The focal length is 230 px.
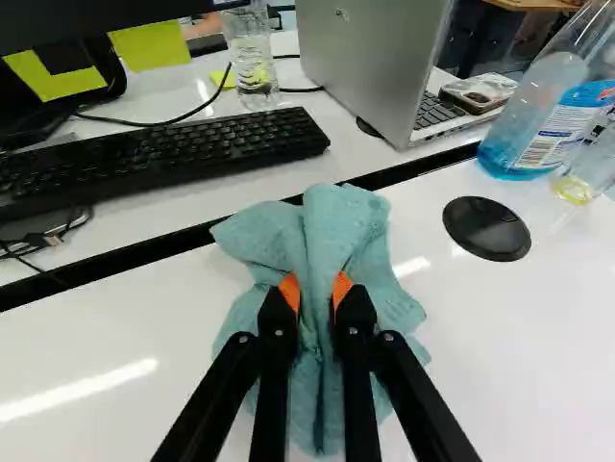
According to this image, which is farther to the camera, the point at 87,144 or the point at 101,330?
the point at 87,144

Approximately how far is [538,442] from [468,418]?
4.9 centimetres

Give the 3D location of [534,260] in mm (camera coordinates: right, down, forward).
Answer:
(223, 21, 229)

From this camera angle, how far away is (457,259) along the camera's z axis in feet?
0.755

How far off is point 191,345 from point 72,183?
8.79 inches

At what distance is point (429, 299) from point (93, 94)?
619 millimetres

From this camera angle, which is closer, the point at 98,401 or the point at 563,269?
the point at 98,401

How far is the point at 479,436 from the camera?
0.499 ft

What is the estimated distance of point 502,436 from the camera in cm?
15.1

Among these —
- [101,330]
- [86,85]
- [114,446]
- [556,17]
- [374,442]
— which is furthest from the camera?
[556,17]

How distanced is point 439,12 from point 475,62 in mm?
2224

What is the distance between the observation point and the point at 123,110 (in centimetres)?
39.1

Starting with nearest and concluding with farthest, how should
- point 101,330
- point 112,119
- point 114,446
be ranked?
point 114,446, point 101,330, point 112,119

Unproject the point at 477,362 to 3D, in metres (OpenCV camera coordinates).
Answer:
(0.127, 0.097, 0.178)

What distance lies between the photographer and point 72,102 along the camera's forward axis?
1.259 feet

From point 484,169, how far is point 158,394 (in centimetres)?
42.5

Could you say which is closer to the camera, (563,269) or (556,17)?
(563,269)

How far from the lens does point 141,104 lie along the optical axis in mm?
401

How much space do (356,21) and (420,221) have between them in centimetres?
26.3

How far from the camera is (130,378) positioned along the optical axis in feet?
0.566

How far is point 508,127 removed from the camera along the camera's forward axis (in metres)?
0.260

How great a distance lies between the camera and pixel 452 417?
86 mm

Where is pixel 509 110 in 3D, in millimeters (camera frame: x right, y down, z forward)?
(219, -146, 253)
